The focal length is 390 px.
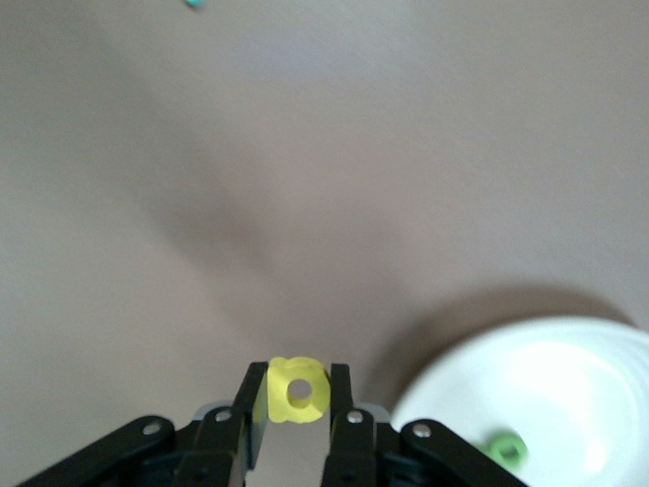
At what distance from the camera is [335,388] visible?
0.451 feet

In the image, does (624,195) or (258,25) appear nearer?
(258,25)

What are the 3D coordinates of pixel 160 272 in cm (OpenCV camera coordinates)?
(-9.8, 1.6, 23.0)

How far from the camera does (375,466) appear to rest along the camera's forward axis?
3.58 inches

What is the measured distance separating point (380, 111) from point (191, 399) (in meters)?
0.213

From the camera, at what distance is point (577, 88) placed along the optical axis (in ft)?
0.650

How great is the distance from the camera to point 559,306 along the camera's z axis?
0.759 ft

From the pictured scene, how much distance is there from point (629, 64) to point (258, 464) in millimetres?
321

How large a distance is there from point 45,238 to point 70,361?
0.267ft

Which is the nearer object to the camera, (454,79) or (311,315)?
(454,79)

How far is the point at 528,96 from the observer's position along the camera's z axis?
20.0cm

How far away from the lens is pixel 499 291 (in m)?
0.229

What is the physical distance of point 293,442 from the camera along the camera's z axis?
0.862ft

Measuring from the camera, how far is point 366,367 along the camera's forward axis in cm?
24.5

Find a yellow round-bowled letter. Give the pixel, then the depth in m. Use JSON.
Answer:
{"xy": [300, 395], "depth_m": 0.168}

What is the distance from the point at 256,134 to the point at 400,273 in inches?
4.38

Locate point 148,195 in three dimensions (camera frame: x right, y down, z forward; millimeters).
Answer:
(-99, -28, 217)
